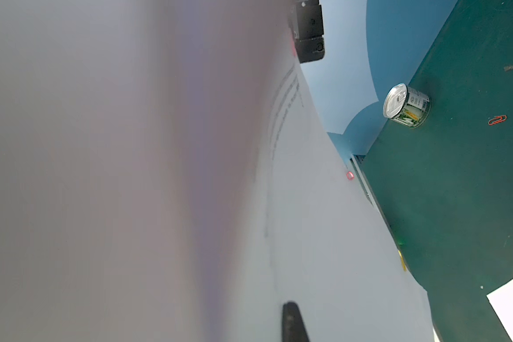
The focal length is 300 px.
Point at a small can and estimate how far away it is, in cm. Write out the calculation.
Pixel: (407, 103)
Edge pixels: (386, 96), (426, 116)
Size in the image = √((426 − 386)² + (116 − 96)²) = 45 px
Physical size ≈ 9.3 cm
Depth = focal length × physical size / size in the image = 300 × 9.3 / 45 = 62.0 cm
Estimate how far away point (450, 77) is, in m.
0.600
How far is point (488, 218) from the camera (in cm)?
43.1
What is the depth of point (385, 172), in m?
0.717
